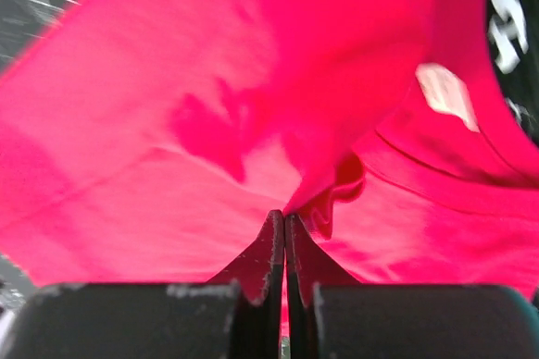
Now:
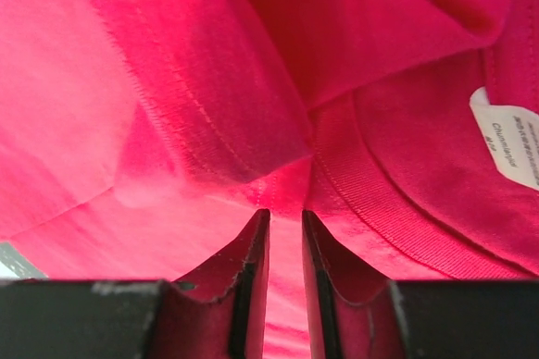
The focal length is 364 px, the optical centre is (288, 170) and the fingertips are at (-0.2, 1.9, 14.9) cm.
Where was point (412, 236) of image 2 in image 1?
[387, 165]
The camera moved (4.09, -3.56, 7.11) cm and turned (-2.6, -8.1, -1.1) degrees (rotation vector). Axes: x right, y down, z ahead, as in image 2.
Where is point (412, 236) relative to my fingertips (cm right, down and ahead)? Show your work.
In image 1: (387, 165)
Lens distortion: small
Corrected for the turn = (387, 165) rotated by (2.6, 8.1, 1.1) degrees = (445, 150)
Shift in y = 150 − 236 = -86 px
Pixels from centre = 150 − 170 = -20 px
Depth = (focal length × move down − pixels from centre × move ahead) ÷ shift = (364 × (-3.56) − (-20) × 7.11) ÷ (-86) = (-1295.84 − (-142.2)) ÷ (-86) = -1153.64 ÷ (-86) = 13.4 cm
Right of the camera = (x − centre x) × depth ÷ focal length = (412 − 288) × 13.4 ÷ 364 = 4.6 cm
Down from the camera = (y − centre y) × depth ÷ focal length = (236 − 170) × 13.4 ÷ 364 = 2.4 cm
Offset = (right, down, depth) − fingertips = (4.6, 2.4, 13.4) − (-0.2, 1.9, 14.9) = (4.8, 0.5, -1.5) cm
Is that point where the fingertips would close? maybe
